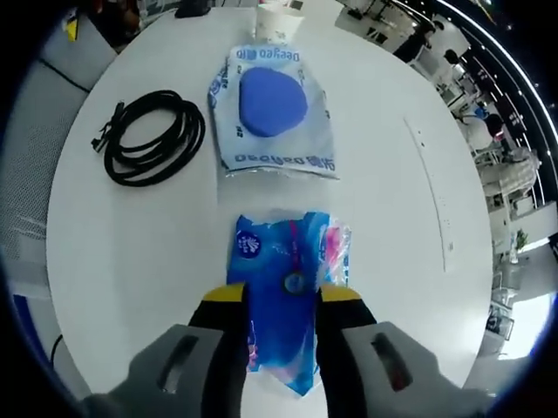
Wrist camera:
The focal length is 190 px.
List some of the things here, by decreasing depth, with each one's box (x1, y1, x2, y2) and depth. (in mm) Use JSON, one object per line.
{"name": "blue rounded object", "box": [239, 67, 308, 138], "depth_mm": 172}
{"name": "white blue plastic bag", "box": [208, 45, 338, 179], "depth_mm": 168}
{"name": "coiled black cable", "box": [92, 91, 206, 187], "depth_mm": 132}

